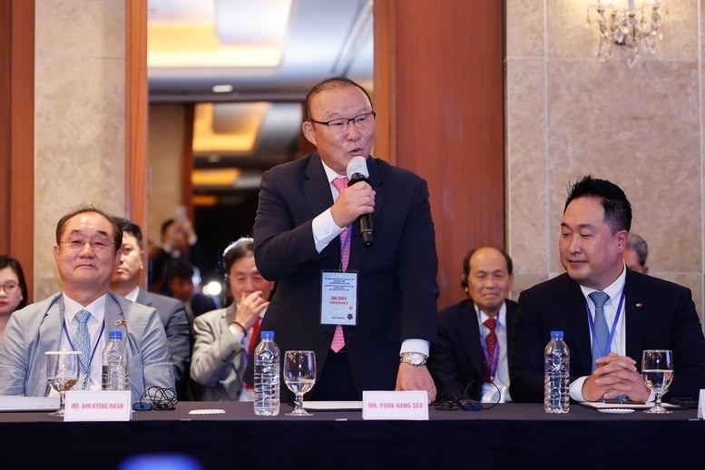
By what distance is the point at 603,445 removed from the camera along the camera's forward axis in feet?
13.5

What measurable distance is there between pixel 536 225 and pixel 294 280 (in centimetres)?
344

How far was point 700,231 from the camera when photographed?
862cm

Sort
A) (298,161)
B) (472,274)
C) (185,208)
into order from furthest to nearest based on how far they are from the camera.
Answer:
1. (185,208)
2. (472,274)
3. (298,161)

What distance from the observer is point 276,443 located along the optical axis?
404cm

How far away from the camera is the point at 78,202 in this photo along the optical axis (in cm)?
843

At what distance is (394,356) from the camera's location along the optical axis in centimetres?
518

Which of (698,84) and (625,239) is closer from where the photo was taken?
(625,239)

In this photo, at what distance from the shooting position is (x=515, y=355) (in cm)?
572

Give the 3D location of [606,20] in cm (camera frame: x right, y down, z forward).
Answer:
(123, -104, 859)

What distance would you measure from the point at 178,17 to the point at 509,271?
700cm

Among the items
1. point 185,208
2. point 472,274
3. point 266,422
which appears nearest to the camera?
point 266,422

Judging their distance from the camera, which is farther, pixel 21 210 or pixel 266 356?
pixel 21 210

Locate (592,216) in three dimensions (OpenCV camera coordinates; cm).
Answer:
(78, -6, 578)

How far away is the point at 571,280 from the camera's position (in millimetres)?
5872

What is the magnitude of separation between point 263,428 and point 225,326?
393 centimetres

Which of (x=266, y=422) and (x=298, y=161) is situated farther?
(x=298, y=161)

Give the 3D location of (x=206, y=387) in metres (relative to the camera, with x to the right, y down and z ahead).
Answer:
(-0.66, 0.69, 8.05)

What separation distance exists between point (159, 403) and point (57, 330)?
48.4 inches

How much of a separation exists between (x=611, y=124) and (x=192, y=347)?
228 centimetres

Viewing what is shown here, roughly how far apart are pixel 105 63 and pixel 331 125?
141 inches

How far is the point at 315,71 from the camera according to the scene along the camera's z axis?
17.0 m

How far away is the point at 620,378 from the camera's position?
494cm
